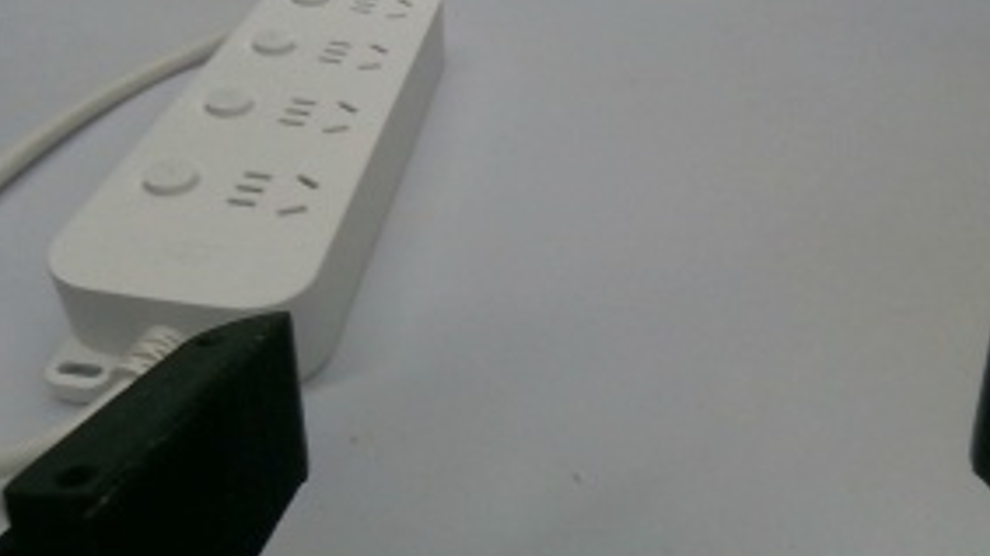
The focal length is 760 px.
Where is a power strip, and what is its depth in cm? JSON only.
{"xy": [222, 236], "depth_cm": 20.0}
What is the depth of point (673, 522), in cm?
19.2
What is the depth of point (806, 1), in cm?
43.9
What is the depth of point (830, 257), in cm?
27.5
